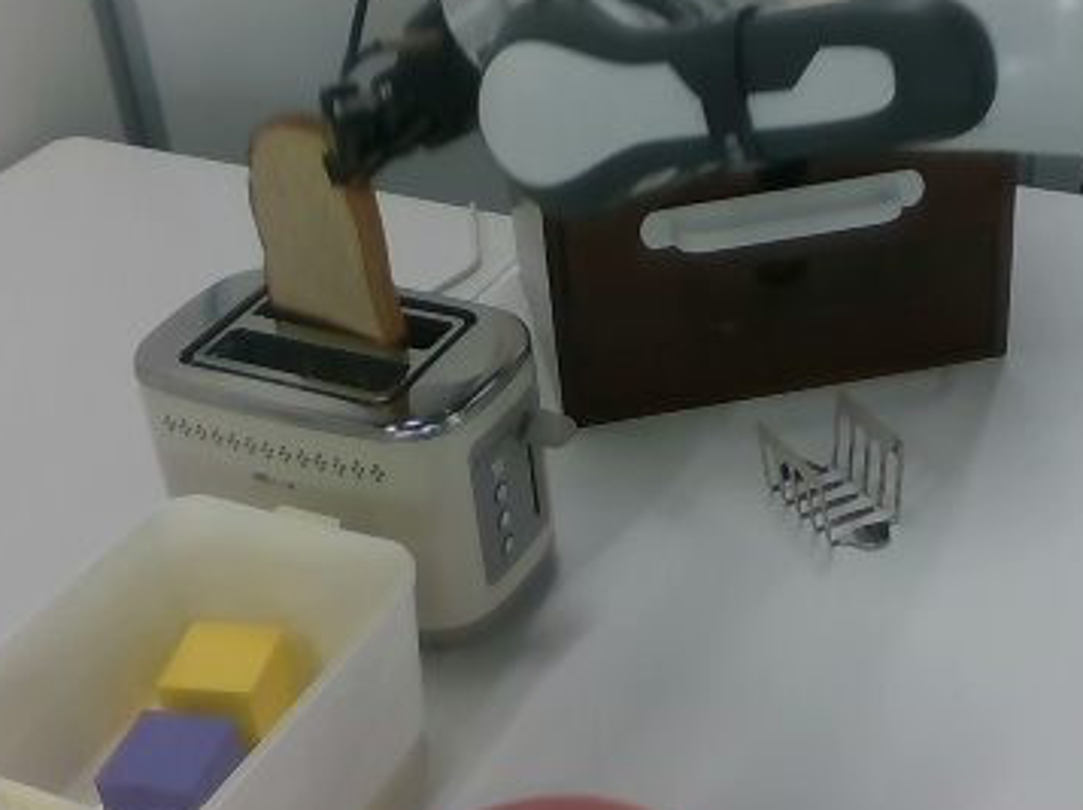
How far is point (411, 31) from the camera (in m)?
1.012
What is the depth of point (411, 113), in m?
1.046
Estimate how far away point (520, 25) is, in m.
0.838
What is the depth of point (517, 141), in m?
0.835
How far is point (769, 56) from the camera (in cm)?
76.0
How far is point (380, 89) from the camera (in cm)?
103.1
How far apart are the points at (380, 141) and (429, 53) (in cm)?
9.1
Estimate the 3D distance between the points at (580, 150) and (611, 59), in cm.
4.3
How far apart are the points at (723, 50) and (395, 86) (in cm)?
30.0
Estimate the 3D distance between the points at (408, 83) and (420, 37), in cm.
2.8
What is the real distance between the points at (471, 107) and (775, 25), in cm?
28.8
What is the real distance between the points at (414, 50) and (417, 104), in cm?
4.0
